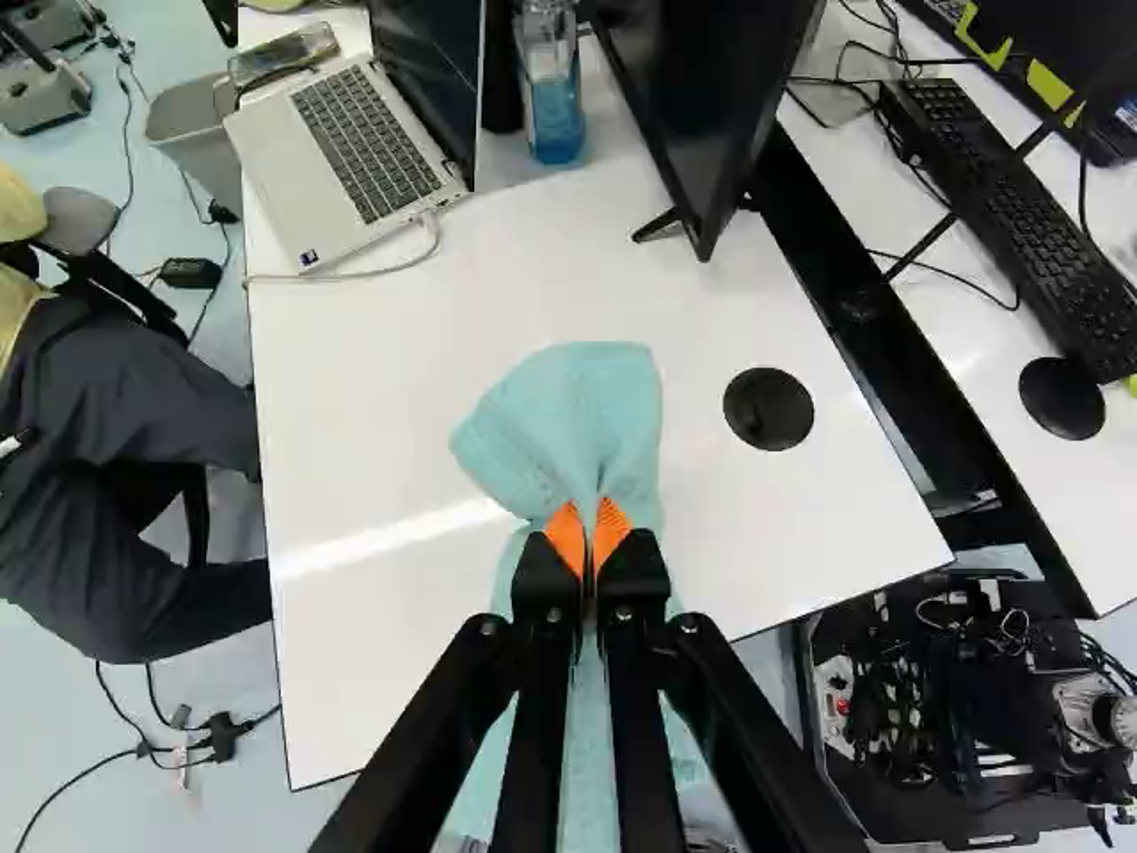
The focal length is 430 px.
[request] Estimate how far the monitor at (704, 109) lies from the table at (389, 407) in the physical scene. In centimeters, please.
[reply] 39.2 centimeters or so.
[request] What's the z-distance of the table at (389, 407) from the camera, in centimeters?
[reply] About 43.5 centimeters from the camera.
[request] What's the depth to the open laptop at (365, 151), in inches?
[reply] The open laptop at (365, 151) sits about 20.9 inches away.
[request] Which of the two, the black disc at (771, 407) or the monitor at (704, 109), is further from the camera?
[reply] The black disc, by depth.
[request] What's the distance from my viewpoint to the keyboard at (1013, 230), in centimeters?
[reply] 44.7 centimeters.
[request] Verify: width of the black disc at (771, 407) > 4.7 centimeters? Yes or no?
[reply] yes
